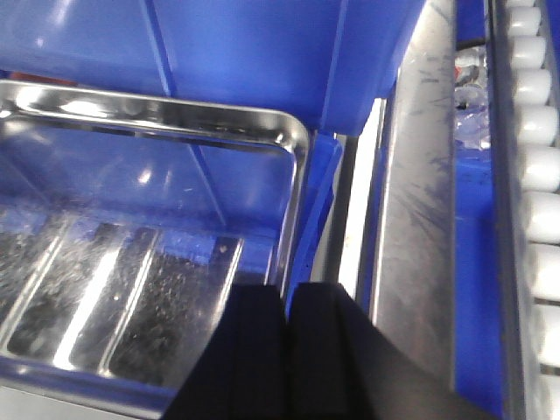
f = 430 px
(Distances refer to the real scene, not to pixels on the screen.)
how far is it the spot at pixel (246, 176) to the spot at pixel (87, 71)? 12.8 cm
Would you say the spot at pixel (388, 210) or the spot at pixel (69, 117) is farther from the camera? The spot at pixel (69, 117)
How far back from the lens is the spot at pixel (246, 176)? 32.4 cm
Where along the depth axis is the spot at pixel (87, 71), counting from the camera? 28.9 cm
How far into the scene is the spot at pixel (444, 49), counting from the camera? 28.4 cm
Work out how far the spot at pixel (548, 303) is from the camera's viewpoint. 25.2 cm
